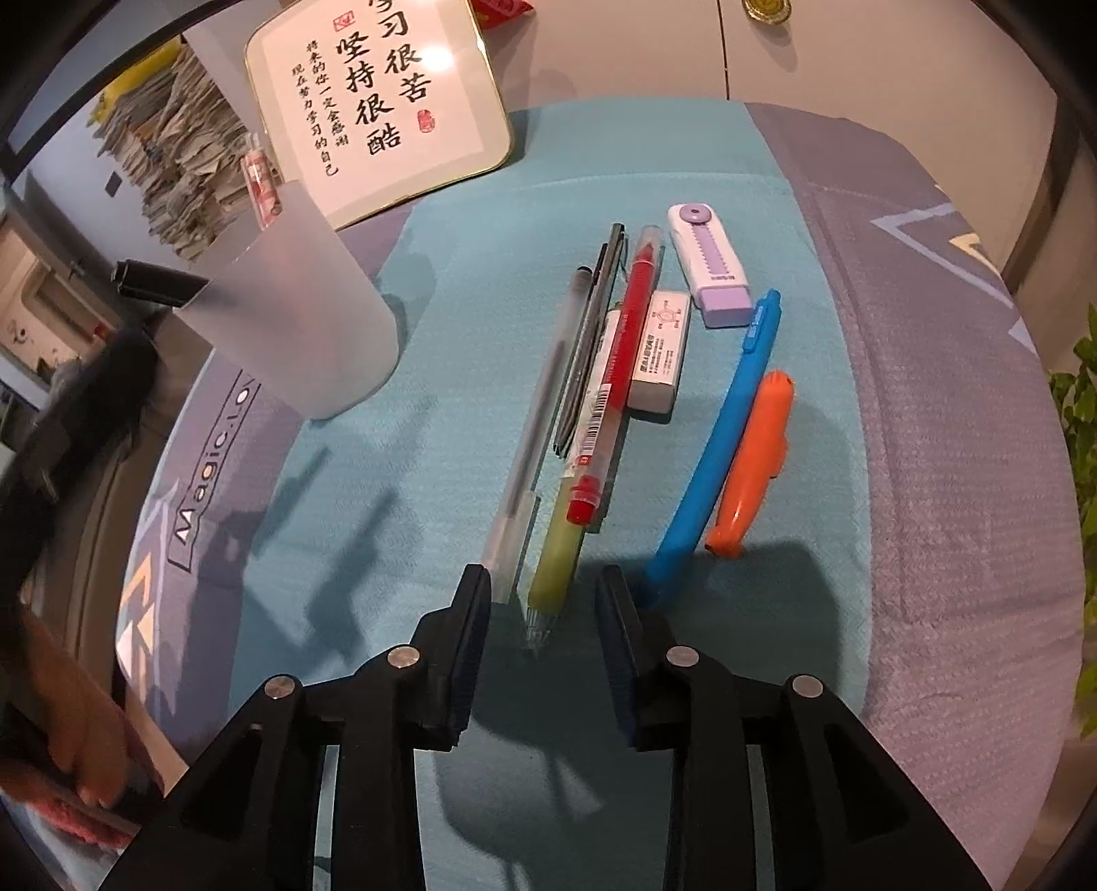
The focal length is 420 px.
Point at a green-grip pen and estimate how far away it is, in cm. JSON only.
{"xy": [559, 548], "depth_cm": 12.5}
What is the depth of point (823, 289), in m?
0.148
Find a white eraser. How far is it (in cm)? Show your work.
Pixel: (661, 349)
Edges: (639, 349), (683, 358)
Size in pixels = √((683 - 639)² + (358 - 349)²) = 45 px
True size ≈ 1.6 cm
Distance = focal length × true size / size in pixels = 420 × 1.6 / 45 = 14.9 cm
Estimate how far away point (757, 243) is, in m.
0.166
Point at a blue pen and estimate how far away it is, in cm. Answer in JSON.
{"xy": [720, 445], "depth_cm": 12.7}
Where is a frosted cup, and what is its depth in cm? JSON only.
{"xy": [302, 308], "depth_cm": 13.4}
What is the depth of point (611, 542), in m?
0.130
